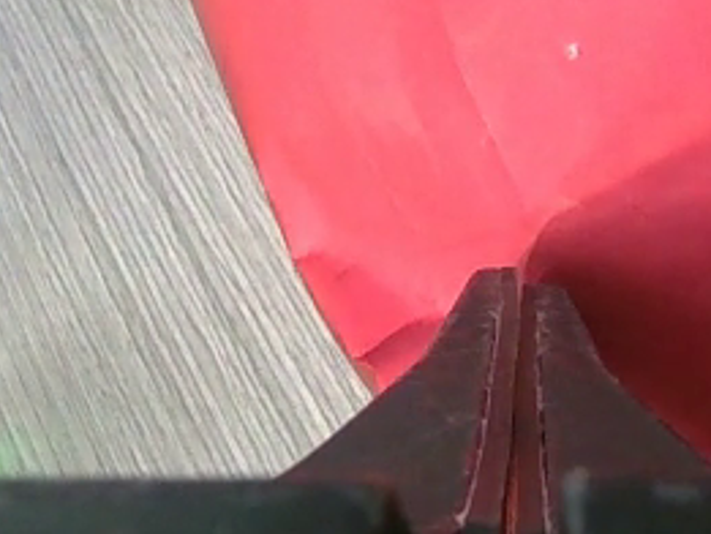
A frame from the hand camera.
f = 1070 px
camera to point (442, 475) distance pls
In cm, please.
About 8.0cm from the camera.
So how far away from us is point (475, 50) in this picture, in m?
Its depth is about 0.152m.
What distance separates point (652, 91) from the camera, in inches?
5.1in, roughly.
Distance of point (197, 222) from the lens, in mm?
Its depth is about 215mm.
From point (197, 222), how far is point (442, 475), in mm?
Around 142mm, point to point.
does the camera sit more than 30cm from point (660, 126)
No.
